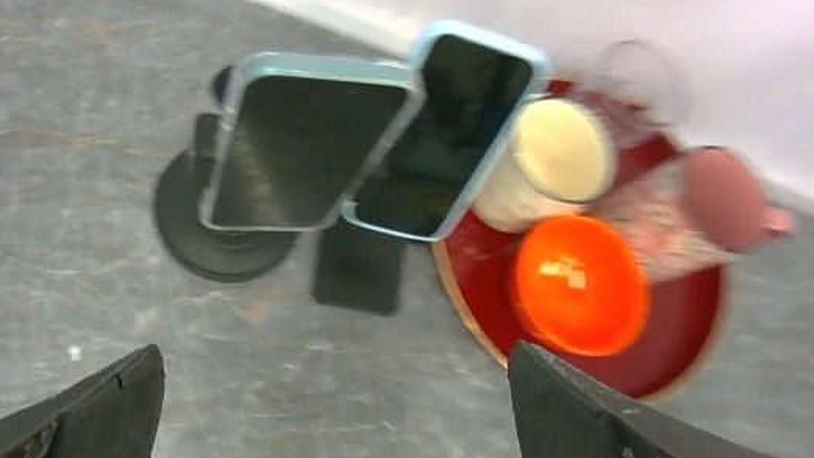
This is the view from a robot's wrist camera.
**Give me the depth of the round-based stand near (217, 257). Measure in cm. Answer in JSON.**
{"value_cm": 44.5}

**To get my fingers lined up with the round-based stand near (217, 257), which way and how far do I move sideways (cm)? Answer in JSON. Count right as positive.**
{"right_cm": -8.9}

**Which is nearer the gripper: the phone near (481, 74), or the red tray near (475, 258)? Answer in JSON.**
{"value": "phone"}

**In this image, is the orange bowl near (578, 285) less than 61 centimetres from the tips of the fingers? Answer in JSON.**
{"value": true}

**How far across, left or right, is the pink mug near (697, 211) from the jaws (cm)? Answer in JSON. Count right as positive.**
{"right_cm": 26.3}

